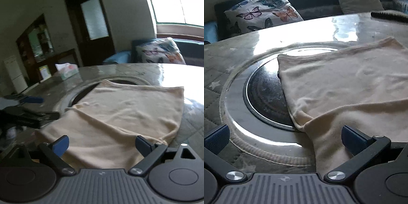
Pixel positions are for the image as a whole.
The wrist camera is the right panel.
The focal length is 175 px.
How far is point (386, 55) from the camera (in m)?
0.323
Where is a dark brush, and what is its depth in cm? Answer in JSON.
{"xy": [390, 17], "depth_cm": 54.3}
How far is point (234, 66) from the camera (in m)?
0.368
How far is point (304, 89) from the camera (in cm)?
27.0
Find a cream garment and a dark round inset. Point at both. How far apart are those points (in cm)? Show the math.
Cream garment: at (362, 83), depth ≈ 26.0 cm
Dark round inset: at (265, 93), depth ≈ 27.7 cm
Gap across the image ≈ 15.6 cm
Depth gap = 27.7 - 26.0 = 1.7 cm
Distance = sqrt(gap across the image^2 + depth gap^2) = sqrt(15.6^2 + 1.7^2) = 15.7 cm
